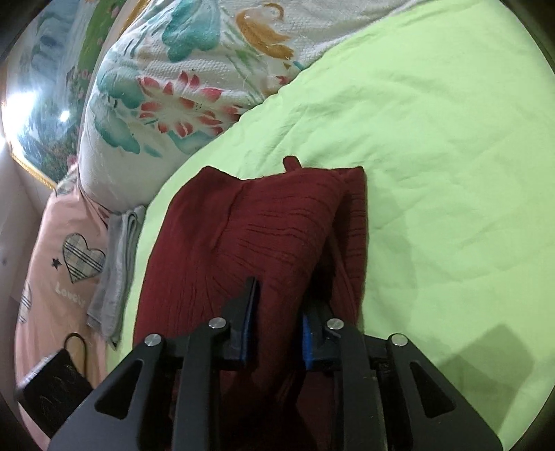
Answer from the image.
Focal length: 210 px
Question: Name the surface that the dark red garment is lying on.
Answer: A bed with a light green sheet

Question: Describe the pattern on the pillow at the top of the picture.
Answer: The pillow has a floral pattern in teal, red and tan on a pale background.

Question: Estimate how far from the lens point (402, 126) is. Use centimetres. A rough figure will do.
Answer: About 13 centimetres.

Question: Does the folded grey cloth near (118, 264) appear deeper in the image than the sheet near (434, 139)? (yes/no)
Answer: yes

Question: Range to point (426, 107)? Use centimetres. A rough figure will do.
Answer: Depth: 11 centimetres.

Question: Which object lies further away from the lens, point (370, 257) or point (222, 53)?
Answer: Point (222, 53) is further away.

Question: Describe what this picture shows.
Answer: A dark red garment lies folded over on a light green bed sheet, with black gripper fingers reaching in from the bottom, and a floral pillow and a grey cloth in the background.

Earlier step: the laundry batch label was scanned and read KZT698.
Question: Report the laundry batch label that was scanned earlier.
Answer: The laundry batch label was KZT698.

